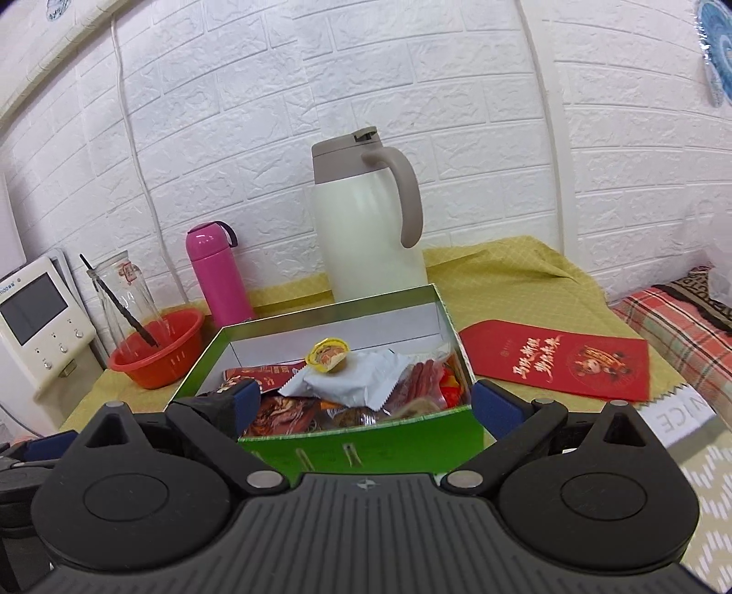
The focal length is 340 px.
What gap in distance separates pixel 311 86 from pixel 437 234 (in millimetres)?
289

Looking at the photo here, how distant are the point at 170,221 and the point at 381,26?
17.75 inches

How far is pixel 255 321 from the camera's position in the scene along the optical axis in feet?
1.332

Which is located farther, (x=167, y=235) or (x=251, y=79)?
(x=167, y=235)

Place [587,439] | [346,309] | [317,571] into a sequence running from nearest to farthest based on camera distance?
[317,571], [587,439], [346,309]

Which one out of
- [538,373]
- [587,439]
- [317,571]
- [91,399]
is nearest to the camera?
[317,571]

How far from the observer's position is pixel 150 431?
2.83 inches

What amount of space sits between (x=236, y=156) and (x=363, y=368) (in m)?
0.382

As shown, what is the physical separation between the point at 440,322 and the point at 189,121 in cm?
47.2

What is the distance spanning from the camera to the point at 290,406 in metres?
0.284

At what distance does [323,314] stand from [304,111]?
28.9 cm

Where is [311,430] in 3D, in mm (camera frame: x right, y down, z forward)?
(-44, 105, 251)

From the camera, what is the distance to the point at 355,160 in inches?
14.09

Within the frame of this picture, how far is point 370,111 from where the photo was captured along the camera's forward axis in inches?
16.90

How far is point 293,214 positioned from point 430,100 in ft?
0.862

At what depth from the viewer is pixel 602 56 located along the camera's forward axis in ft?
1.173

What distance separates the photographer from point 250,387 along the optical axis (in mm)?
114

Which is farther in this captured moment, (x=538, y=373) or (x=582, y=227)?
(x=582, y=227)

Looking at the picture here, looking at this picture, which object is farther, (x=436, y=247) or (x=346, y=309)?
(x=436, y=247)

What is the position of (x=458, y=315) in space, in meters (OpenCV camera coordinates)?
(0.119, 0.025, 0.438)

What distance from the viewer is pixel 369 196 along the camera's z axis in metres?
0.371

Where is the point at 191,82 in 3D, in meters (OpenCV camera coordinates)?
(-0.273, -0.331, 0.400)

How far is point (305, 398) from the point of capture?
289mm
